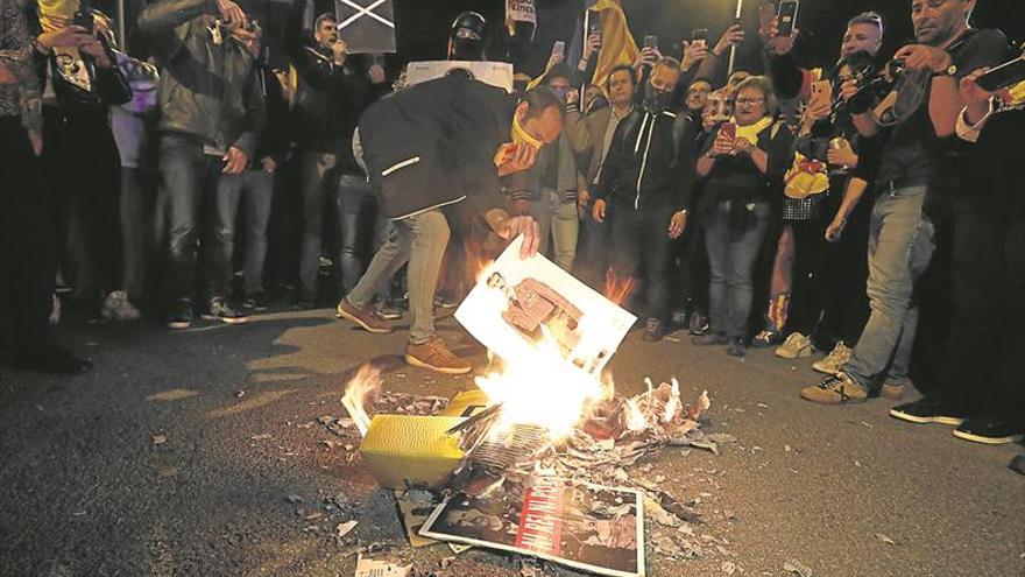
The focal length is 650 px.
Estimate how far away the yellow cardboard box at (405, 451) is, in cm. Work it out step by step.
Endpoints: (359, 452), (464, 452)
Actual size ≈ 33.4 cm
Size in pixels = 464 − 359 = 105 px
Depth = focal length × actual size / size in pixels = 650 × 33.4 / 105 = 206.8 cm
